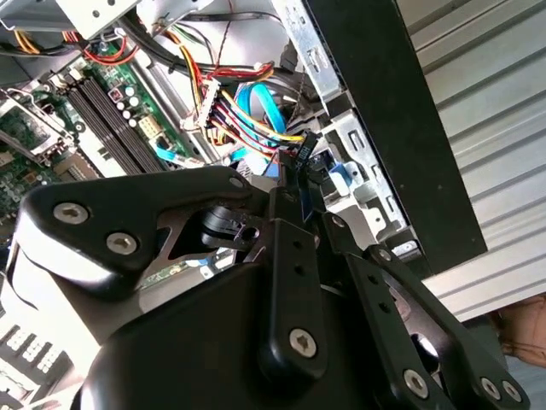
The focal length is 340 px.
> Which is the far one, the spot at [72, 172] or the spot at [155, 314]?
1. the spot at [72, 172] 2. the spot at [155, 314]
1
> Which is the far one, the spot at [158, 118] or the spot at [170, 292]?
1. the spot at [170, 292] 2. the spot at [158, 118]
1
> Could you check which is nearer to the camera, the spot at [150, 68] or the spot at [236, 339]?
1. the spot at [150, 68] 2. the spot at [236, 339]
2
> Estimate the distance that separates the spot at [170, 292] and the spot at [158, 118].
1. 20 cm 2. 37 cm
1
